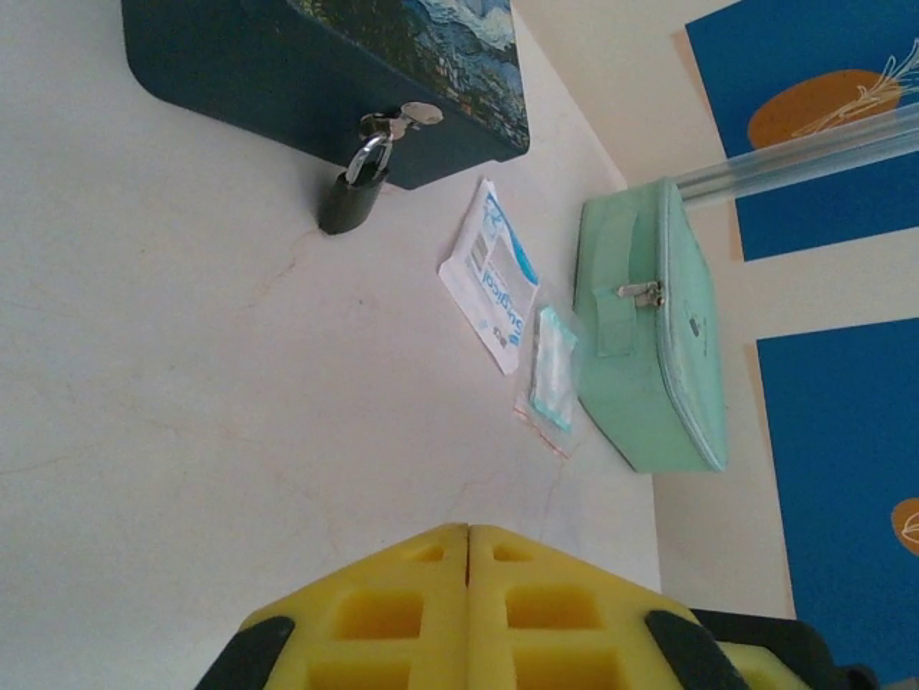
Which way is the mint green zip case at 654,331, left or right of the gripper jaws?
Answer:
Right
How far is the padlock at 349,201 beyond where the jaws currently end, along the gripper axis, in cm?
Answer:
~18.3 cm
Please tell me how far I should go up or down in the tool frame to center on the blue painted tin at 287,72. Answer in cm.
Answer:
Up: 7.3 cm
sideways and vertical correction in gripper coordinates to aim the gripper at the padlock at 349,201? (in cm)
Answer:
Left: 5.2 cm and up: 2.0 cm
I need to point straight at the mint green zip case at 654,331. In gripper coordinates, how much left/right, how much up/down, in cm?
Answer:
Right: 15.5 cm and down: 11.9 cm
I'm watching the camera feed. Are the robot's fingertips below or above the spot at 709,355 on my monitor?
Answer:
Below
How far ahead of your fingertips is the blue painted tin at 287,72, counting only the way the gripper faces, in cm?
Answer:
~14.5 cm
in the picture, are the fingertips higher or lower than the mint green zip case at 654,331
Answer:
Lower
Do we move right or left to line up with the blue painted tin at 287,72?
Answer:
Left
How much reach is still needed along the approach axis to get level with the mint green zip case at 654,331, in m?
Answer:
~0.354 m
